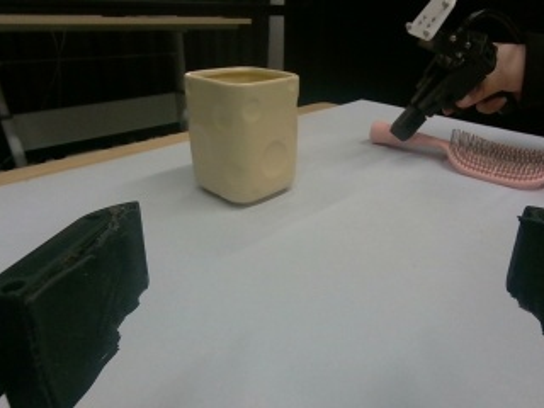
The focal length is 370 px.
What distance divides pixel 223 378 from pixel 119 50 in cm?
194.4

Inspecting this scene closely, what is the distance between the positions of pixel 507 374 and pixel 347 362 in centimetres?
8.3

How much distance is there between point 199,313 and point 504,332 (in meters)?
0.180

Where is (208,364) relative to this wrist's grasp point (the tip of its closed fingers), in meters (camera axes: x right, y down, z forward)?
(-0.048, 0.075, 0.077)

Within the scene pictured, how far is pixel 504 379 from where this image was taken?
181 millimetres

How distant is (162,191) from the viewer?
0.371 metres

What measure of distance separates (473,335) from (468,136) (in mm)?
355

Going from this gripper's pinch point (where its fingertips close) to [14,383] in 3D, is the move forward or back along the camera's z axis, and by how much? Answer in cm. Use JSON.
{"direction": "back", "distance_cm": 5.3}

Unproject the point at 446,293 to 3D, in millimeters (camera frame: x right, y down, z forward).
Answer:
(116, 59, 238)

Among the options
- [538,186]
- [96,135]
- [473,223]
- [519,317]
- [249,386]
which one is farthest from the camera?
[96,135]

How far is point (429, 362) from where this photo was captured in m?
0.190

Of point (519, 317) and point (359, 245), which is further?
point (359, 245)

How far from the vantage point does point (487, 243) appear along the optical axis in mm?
289

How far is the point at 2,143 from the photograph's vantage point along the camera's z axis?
5.250 ft

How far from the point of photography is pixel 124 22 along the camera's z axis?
1.324 m

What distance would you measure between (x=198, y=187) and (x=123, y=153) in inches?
7.50

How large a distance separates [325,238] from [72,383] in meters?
0.242

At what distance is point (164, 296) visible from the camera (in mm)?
235

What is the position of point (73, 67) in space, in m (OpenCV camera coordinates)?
(-0.900, -0.624, 1.724)

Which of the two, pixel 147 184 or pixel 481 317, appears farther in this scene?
pixel 147 184

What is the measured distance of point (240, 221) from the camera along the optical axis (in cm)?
31.8

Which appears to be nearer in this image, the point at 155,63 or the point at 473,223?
the point at 473,223

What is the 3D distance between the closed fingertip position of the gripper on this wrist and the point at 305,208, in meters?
0.230

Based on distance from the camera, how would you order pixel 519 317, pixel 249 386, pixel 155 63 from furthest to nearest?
pixel 155 63 → pixel 519 317 → pixel 249 386

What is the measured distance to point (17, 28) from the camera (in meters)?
1.211

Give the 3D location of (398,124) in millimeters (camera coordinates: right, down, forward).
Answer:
(158, -99, 452)

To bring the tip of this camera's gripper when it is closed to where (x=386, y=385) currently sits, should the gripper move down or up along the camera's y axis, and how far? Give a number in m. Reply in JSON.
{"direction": "down", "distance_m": 0.082}
